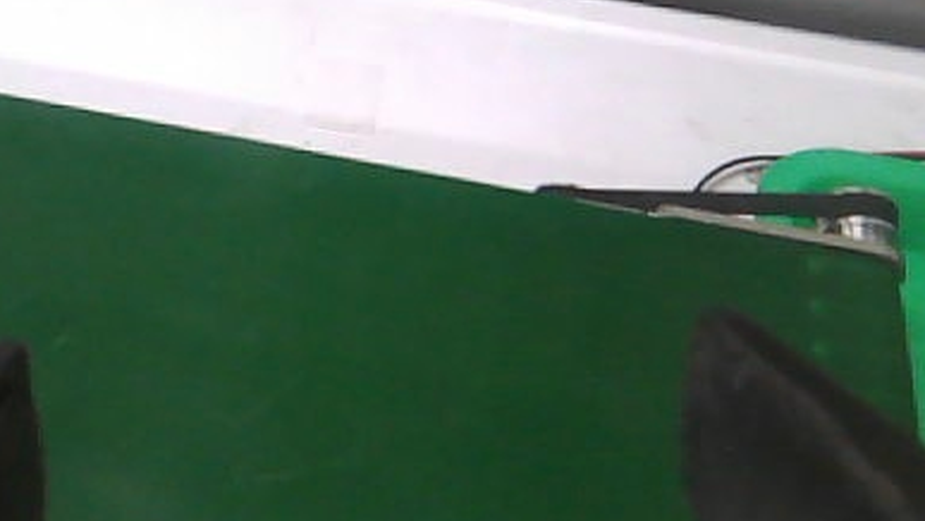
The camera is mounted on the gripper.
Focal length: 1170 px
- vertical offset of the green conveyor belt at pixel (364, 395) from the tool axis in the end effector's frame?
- down by 128 millimeters
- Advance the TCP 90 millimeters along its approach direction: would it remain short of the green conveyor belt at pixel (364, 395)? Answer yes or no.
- yes
